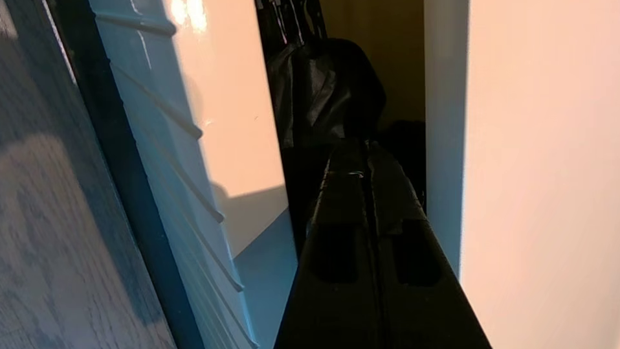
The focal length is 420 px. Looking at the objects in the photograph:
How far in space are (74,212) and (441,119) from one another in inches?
18.31

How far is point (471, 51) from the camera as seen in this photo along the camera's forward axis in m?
0.127

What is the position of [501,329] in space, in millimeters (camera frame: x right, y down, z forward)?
(94, 77, 201)

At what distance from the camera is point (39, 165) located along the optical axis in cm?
44.7

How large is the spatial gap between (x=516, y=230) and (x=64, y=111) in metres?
0.447

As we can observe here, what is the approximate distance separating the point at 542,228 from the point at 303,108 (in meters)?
0.122

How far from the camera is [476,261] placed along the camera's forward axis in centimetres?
16.6

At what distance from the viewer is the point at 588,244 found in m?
0.219

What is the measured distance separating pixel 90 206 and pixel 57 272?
0.089 m

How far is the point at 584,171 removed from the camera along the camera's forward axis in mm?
189

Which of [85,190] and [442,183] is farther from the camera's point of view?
[85,190]

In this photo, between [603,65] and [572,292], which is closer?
[603,65]

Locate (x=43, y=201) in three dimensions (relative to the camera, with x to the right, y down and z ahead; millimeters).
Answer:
(-291, 29, 460)

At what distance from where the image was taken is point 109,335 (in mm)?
550

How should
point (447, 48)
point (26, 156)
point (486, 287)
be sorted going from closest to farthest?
1. point (447, 48)
2. point (486, 287)
3. point (26, 156)

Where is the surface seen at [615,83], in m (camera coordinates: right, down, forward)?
(0.134, -0.040, 0.177)

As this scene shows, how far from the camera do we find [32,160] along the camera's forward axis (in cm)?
44.2

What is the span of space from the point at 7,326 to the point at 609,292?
0.594 m

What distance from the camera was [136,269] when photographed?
1.769ft

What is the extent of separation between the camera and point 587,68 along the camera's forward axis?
16.2cm

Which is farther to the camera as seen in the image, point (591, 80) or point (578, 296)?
point (578, 296)

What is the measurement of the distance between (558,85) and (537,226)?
64mm

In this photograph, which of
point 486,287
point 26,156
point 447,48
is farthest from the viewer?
point 26,156
